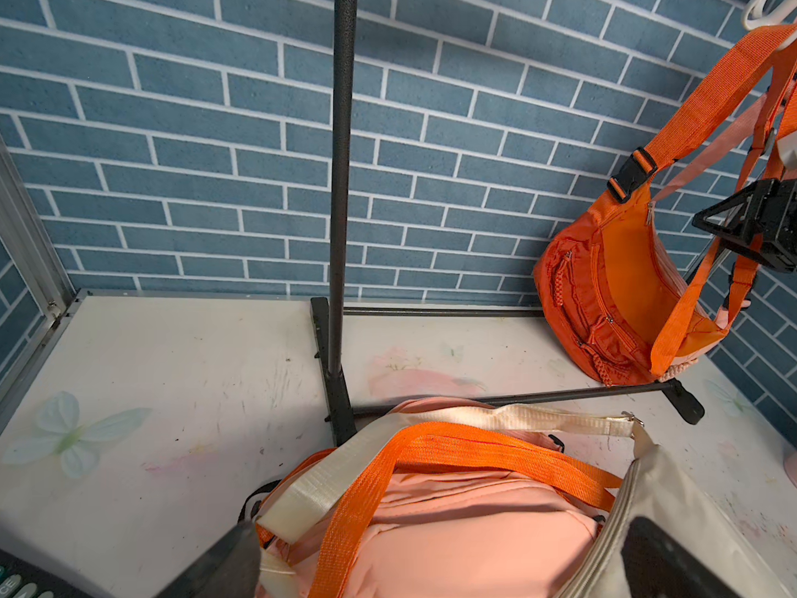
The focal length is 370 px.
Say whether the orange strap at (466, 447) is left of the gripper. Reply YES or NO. NO
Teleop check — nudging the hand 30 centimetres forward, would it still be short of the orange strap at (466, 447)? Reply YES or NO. NO
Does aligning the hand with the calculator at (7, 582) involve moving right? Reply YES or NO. NO
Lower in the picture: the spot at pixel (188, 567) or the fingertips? the spot at pixel (188, 567)
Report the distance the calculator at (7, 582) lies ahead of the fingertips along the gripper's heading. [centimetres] 10.5 centimetres
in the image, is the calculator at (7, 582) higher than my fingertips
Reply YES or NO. NO
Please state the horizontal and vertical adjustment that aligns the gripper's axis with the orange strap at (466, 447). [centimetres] right: 2.2 centimetres, down: 15.6 centimetres
